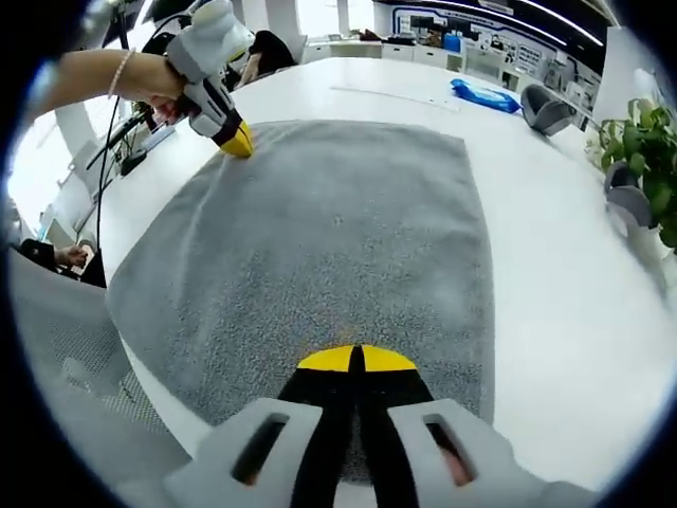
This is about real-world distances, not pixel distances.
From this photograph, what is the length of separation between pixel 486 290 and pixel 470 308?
0.020 metres

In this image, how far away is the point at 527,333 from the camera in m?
0.113

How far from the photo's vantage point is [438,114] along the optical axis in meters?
0.312

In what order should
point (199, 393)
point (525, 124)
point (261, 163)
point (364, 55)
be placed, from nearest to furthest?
point (199, 393) < point (261, 163) < point (525, 124) < point (364, 55)

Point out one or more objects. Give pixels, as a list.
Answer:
- green potted plant (646, 138)

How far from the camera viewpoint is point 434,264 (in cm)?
14.9

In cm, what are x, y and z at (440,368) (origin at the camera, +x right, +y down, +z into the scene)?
(5.2, 7.0, 10.8)

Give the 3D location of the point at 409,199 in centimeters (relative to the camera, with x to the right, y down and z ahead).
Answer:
(5.1, -4.1, 18.5)

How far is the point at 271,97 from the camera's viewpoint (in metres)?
0.424

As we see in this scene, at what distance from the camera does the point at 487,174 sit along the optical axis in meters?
0.213

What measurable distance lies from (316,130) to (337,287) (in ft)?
0.756

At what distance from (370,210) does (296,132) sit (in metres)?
0.185

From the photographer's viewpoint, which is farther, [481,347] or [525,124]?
[525,124]

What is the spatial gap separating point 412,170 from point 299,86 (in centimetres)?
47.1

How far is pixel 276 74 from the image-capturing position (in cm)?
66.1

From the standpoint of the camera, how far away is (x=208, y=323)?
12.8 cm

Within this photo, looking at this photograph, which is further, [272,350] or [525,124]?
[525,124]

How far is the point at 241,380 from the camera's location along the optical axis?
0.107 metres
